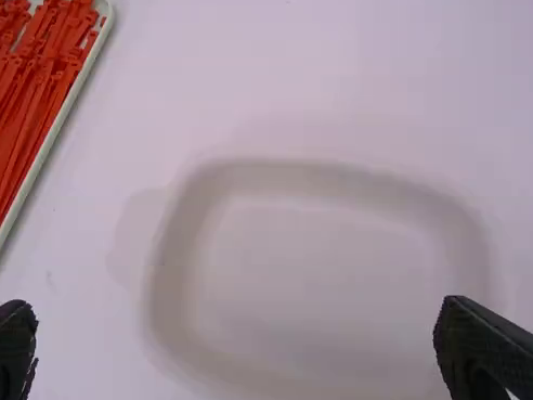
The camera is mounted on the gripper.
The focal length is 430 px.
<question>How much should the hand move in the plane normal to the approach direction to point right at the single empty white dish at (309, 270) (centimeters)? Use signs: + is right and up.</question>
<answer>(4.5, -10.1)</answer>
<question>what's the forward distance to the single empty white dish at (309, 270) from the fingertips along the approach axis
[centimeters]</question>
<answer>14.0</answer>
